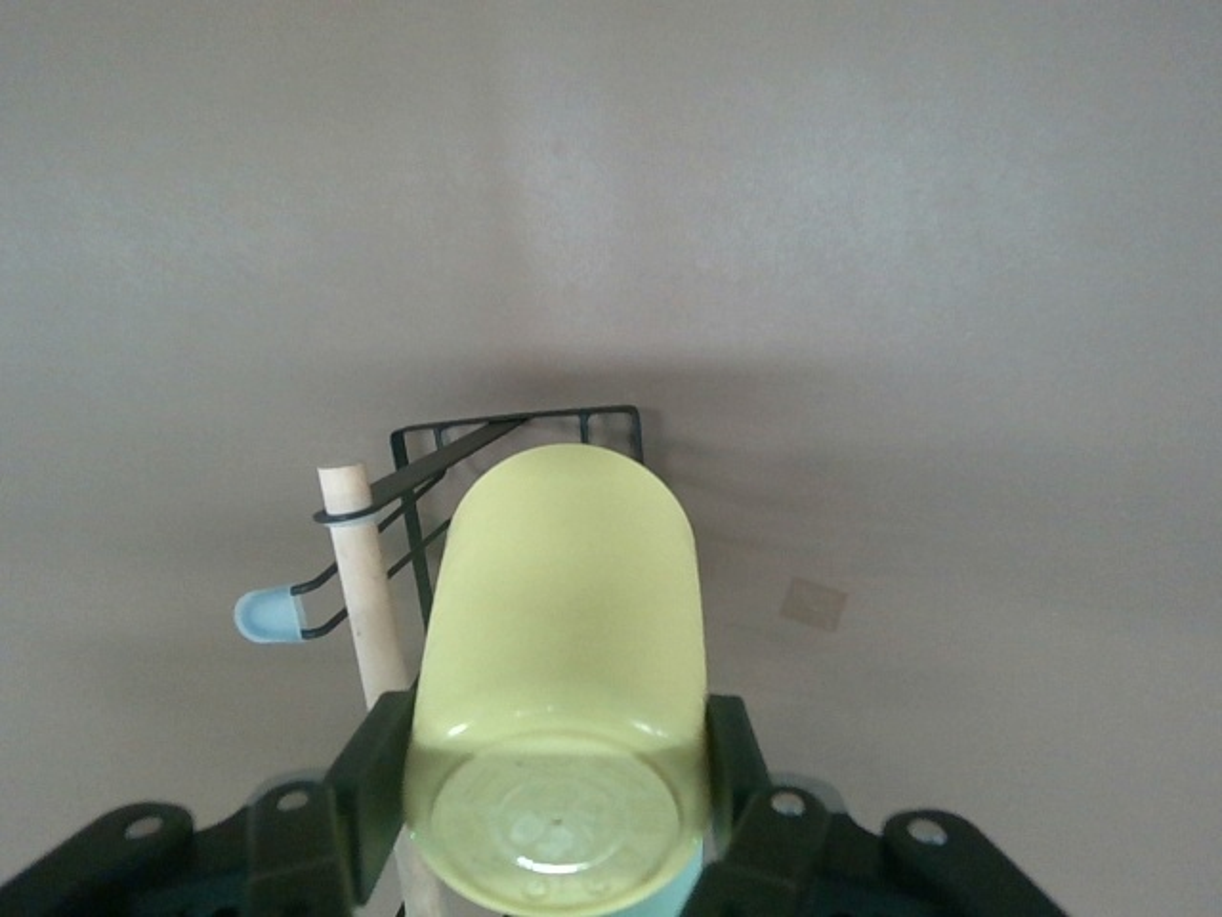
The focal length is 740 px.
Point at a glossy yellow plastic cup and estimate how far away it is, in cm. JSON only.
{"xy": [558, 782], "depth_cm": 13.4}
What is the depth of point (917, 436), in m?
0.355
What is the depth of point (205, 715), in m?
0.463
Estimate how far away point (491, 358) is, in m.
0.382
